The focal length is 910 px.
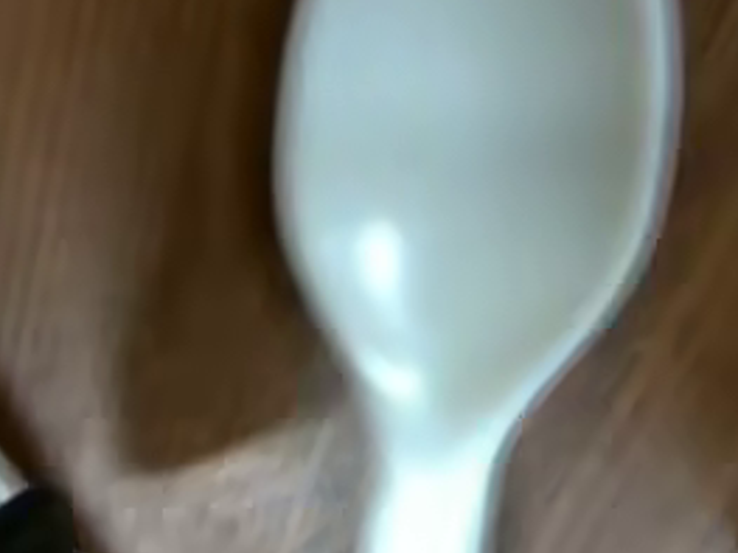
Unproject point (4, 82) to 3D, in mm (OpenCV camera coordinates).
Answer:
(-37, -20, 92)

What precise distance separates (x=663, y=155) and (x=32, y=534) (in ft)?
0.224

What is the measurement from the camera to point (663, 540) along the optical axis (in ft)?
0.325

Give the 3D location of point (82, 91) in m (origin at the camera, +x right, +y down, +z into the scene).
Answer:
(-0.028, -0.019, 0.091)

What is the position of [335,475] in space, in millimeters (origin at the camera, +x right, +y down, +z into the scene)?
(-3, 22, 103)

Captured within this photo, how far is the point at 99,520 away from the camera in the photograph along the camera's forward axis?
0.112 metres

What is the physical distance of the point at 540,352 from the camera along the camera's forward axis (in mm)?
82

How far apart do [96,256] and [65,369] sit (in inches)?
0.58

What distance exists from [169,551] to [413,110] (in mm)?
64

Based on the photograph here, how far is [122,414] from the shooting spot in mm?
105

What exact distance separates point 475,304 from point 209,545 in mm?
50

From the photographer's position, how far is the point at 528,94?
2.90 inches

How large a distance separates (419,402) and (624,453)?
2.5 cm

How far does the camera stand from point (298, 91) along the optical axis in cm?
7.7

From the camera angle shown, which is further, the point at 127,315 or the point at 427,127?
the point at 127,315

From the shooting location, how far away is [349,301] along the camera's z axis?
0.272ft

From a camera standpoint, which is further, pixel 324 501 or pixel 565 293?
pixel 324 501

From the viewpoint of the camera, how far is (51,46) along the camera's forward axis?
9.0 cm

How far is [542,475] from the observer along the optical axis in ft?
0.323

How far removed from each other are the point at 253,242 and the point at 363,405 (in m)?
0.021

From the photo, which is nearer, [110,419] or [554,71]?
[554,71]
